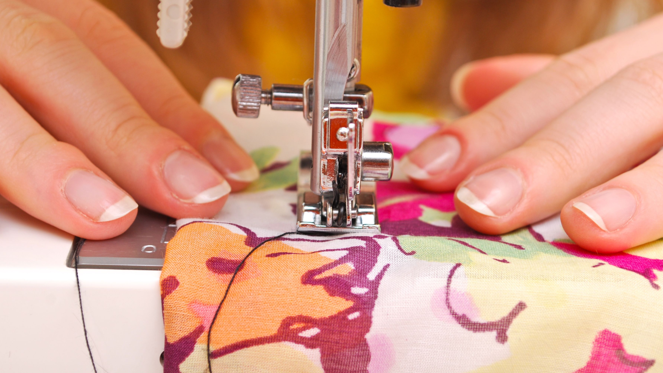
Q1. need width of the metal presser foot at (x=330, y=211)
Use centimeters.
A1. 2.1

